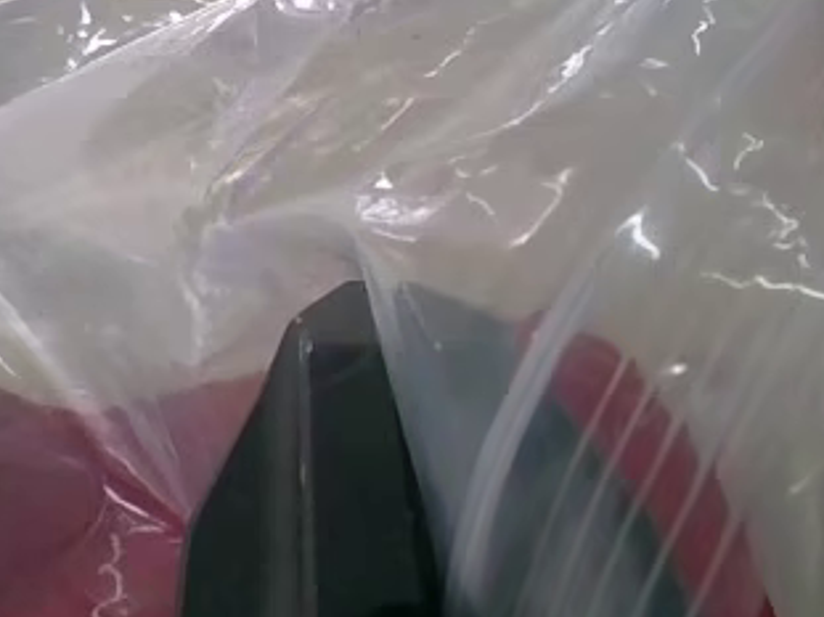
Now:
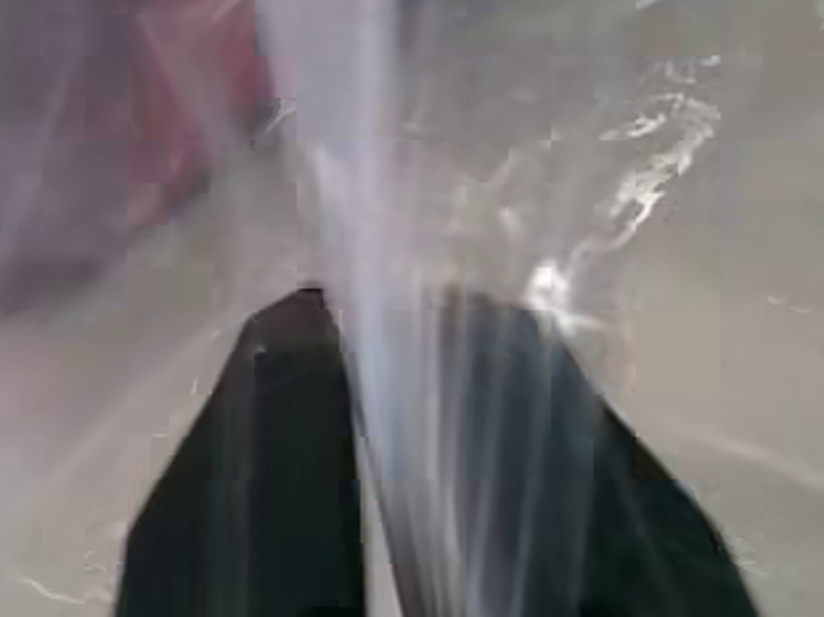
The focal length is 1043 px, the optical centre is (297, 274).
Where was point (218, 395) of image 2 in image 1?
on the gripper
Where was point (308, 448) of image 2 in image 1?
on the gripper
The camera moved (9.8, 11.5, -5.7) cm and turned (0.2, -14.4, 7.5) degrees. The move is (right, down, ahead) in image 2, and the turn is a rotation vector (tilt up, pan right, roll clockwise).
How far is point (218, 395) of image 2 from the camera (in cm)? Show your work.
Match in image 1: it moves with the camera, so can't triangulate
Depth by eye ~ 7.1 cm
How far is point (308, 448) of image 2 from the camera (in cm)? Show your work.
Match in image 1: it moves with the camera, so can't triangulate
Depth by eye ~ 7.0 cm
